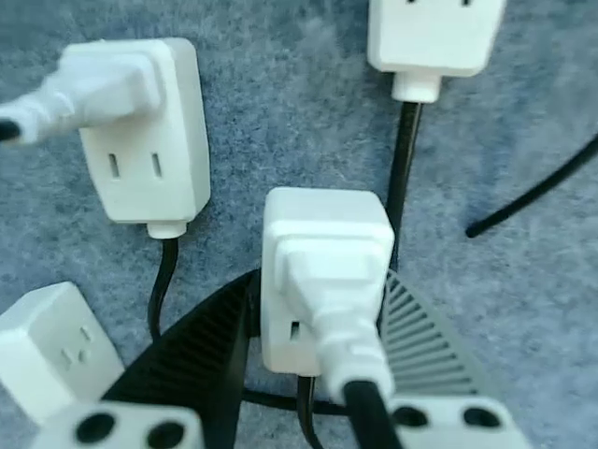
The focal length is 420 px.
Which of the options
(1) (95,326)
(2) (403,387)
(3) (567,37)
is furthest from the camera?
(1) (95,326)

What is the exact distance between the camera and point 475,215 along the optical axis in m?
0.136

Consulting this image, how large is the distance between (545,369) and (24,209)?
19.8 cm

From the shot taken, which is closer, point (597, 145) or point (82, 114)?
point (82, 114)

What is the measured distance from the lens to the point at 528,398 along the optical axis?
162mm

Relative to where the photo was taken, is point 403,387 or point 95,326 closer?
point 403,387

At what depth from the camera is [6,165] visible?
0.476ft

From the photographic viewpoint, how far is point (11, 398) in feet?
0.617

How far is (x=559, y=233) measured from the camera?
0.136 m

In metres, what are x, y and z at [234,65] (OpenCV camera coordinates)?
(-0.019, -0.048, 0.126)

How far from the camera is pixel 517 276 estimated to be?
14.3cm

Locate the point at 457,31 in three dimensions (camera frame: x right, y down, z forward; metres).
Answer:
(0.038, -0.047, 0.101)

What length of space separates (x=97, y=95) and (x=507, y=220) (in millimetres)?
123

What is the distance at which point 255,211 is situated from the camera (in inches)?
5.62

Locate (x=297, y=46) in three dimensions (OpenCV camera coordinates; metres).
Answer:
(0.000, -0.052, 0.123)

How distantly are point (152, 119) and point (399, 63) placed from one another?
6.6 cm

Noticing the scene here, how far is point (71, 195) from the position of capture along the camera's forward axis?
0.148 m

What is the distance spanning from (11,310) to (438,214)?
14.4cm

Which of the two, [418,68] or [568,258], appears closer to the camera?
[418,68]

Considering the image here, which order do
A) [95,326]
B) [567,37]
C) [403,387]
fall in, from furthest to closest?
[95,326] → [567,37] → [403,387]

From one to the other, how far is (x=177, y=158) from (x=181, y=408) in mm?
69

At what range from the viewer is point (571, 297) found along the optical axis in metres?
0.144

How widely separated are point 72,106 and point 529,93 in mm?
119
